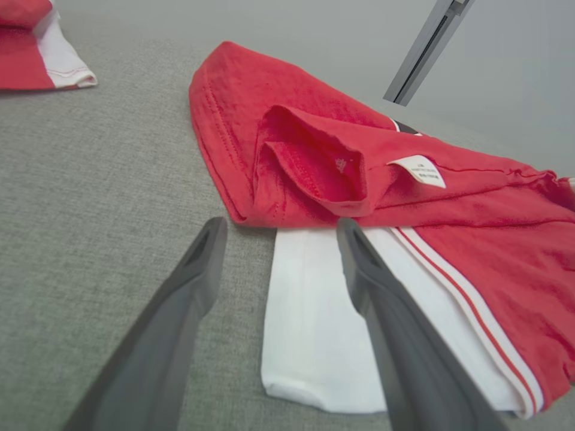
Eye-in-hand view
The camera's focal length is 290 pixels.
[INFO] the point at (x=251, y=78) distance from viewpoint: 193 millimetres
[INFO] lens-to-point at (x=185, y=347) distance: 70 millimetres
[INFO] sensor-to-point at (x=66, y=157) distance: 157 millimetres
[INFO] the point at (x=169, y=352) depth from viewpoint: 64 millimetres
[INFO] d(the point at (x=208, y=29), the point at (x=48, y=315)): 658 millimetres
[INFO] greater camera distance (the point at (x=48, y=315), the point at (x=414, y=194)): the point at (x=414, y=194)
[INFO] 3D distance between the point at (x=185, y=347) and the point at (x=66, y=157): 143 millimetres
